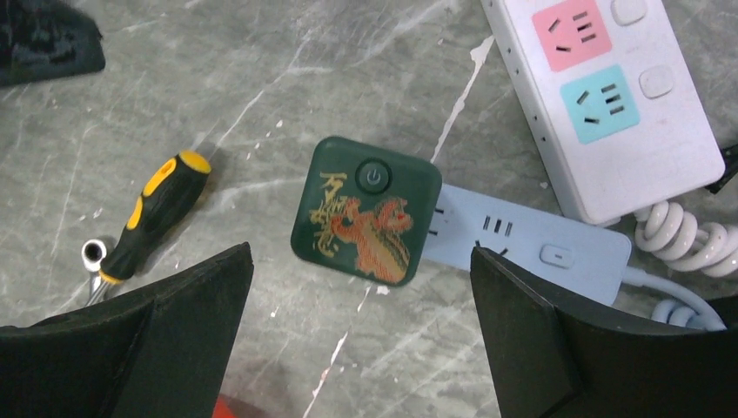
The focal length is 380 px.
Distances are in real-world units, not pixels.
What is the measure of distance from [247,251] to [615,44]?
0.701 ft

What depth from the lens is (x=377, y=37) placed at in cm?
24.1

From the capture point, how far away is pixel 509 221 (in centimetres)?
21.1

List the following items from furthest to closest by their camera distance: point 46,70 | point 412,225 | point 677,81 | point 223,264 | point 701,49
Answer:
point 701,49 → point 677,81 → point 412,225 → point 223,264 → point 46,70

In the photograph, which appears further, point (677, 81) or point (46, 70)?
point (677, 81)

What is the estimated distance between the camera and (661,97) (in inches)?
7.84

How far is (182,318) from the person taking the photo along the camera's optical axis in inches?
3.83

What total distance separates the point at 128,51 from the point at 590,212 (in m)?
0.311

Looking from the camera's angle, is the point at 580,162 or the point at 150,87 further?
the point at 150,87

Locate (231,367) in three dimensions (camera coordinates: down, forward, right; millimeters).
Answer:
(111, 259, -99)

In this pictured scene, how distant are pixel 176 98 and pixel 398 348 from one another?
0.224m

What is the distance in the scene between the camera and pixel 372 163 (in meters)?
0.157

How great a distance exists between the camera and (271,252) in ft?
0.829

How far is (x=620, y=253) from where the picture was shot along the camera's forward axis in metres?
0.206

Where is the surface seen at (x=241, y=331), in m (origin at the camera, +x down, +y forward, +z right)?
(0.085, 0.257, -0.092)

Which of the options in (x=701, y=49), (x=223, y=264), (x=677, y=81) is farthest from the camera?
(x=701, y=49)

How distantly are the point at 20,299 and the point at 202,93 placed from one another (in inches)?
7.93

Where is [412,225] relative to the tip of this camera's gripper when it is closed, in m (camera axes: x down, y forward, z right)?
(-0.011, 0.009, 0.021)

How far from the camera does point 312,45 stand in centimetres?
24.5

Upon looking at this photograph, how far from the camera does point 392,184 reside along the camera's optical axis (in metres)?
0.158

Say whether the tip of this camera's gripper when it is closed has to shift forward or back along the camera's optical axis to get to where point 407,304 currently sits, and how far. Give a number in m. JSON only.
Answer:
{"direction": "forward", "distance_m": 0.097}

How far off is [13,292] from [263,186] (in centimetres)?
20.3

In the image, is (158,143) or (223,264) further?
(158,143)

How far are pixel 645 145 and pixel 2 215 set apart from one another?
421 mm

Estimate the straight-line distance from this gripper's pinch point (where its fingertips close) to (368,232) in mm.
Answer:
13

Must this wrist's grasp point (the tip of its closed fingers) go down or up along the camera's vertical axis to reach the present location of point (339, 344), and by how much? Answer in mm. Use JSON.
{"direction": "down", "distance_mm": 73}

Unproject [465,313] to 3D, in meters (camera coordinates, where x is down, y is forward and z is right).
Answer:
(0.069, 0.243, 0.058)
